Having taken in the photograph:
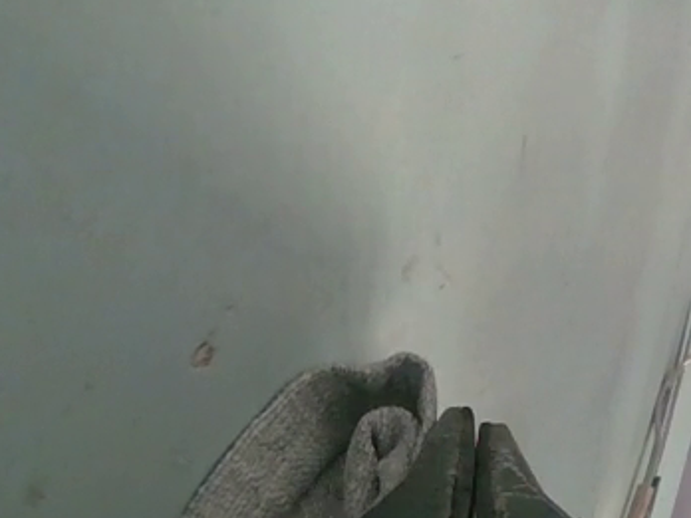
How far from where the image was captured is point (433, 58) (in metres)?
0.151

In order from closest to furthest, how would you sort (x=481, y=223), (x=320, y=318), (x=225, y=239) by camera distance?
(x=225, y=239) < (x=320, y=318) < (x=481, y=223)

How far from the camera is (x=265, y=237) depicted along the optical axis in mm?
123

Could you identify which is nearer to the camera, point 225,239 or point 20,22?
point 20,22

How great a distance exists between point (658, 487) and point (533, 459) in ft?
0.995

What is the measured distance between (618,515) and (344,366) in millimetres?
356

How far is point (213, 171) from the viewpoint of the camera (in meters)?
0.111

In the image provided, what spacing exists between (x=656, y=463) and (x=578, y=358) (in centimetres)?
26.4

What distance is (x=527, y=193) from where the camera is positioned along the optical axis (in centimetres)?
20.3

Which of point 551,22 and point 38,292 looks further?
point 551,22

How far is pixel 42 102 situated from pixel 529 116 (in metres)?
0.127

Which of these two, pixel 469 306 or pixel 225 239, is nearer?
pixel 225 239

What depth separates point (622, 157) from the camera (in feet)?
0.886

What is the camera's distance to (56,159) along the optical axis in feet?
0.302

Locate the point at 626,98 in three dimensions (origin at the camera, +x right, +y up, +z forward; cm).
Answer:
(8.6, 4.9, 25.5)

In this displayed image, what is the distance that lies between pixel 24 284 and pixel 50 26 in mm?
25

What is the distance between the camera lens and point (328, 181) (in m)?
0.133

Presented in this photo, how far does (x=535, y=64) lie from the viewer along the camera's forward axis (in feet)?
0.619

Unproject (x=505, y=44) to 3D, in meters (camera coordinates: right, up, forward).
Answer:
(0.033, 0.043, 0.173)

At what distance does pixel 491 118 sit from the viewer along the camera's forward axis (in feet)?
0.581

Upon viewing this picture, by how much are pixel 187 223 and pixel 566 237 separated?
15.3 centimetres

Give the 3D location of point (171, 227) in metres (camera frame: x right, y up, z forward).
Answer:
(-0.020, 0.004, 0.107)

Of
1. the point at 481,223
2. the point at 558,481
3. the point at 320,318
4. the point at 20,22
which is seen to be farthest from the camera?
the point at 558,481
